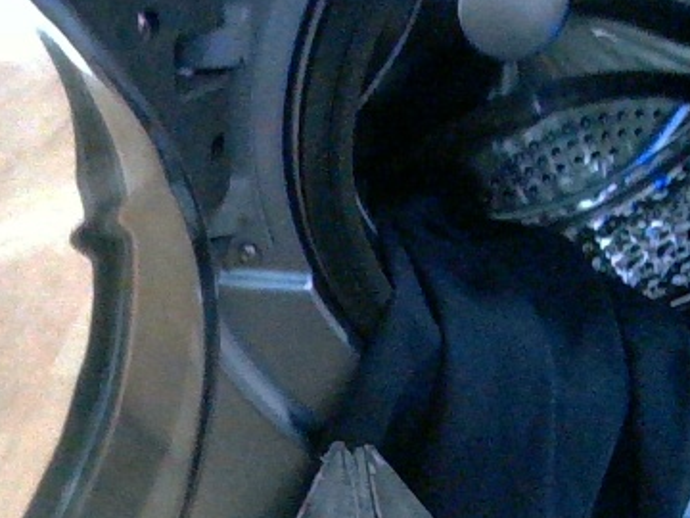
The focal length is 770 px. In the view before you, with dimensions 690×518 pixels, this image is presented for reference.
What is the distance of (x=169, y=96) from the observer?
0.974 feet

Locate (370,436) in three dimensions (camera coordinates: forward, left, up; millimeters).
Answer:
(476, -16, -111)

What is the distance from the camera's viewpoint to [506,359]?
18.16 inches

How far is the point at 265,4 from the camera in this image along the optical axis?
0.352 meters

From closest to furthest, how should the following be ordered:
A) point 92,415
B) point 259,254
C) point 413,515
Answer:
point 413,515, point 92,415, point 259,254

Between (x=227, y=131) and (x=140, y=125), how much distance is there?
17.3cm

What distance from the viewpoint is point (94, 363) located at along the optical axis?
307mm

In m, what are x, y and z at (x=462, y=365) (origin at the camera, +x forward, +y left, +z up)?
(0.457, -0.069, -0.063)

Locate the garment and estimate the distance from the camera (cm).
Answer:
(528,415), 46.6 cm

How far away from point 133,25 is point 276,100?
0.113 meters

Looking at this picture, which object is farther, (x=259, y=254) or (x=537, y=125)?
(x=537, y=125)

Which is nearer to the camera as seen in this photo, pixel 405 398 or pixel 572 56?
pixel 405 398

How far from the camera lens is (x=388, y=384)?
46.1 centimetres

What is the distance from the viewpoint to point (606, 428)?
0.476 metres

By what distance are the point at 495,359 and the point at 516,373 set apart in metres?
0.015

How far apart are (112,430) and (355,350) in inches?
7.31

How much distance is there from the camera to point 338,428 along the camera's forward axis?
478 millimetres

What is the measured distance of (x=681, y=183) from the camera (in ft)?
2.661
